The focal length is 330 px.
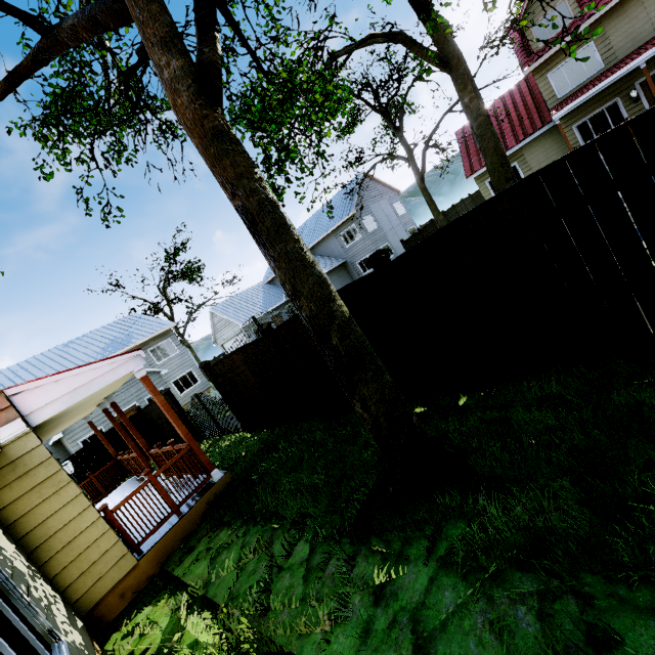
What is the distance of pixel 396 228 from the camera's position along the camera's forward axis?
32.9 metres

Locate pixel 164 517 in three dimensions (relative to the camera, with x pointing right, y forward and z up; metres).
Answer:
(-3.00, 6.02, -3.49)

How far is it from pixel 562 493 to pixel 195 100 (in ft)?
16.2

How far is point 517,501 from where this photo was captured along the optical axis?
2.81 metres

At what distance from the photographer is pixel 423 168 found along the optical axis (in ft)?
69.7

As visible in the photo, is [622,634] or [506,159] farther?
[506,159]

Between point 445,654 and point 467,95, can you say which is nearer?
point 445,654

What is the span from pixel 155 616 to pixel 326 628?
3.24m

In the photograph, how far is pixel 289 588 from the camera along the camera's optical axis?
357 cm

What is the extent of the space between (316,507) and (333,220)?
28842mm

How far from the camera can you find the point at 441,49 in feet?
44.1

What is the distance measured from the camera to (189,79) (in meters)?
3.36

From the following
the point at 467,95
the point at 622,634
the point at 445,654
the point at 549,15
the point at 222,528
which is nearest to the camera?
the point at 622,634

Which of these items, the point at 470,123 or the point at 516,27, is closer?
the point at 470,123

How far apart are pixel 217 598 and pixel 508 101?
91.4 ft

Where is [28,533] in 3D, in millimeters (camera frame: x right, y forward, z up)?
(-4378, 4789, -3016)

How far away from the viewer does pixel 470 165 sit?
22.0 m

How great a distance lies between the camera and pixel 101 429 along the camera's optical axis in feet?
63.9

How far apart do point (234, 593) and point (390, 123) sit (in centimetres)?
2505

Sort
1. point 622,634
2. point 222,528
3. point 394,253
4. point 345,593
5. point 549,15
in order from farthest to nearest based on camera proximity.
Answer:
1. point 394,253
2. point 549,15
3. point 222,528
4. point 345,593
5. point 622,634

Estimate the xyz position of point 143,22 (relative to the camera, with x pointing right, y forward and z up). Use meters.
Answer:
(-1.88, 3.34, 3.12)

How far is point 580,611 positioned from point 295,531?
3240 millimetres

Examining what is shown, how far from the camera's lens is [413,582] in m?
2.84
